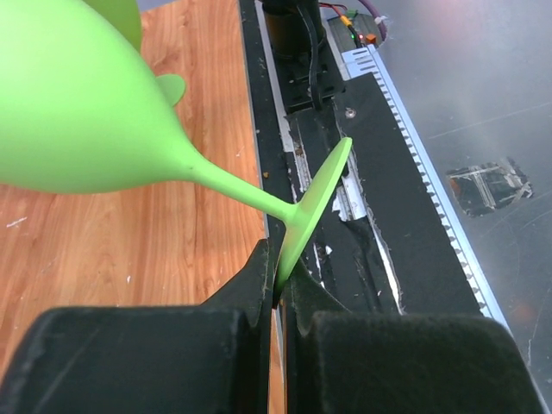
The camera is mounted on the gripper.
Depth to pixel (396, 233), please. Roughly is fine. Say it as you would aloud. eleven inches
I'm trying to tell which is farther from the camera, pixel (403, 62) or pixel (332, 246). pixel (403, 62)
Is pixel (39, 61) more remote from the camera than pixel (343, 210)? no
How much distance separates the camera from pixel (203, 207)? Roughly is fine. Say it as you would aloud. thirteen inches
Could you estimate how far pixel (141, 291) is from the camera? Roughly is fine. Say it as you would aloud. twelve inches
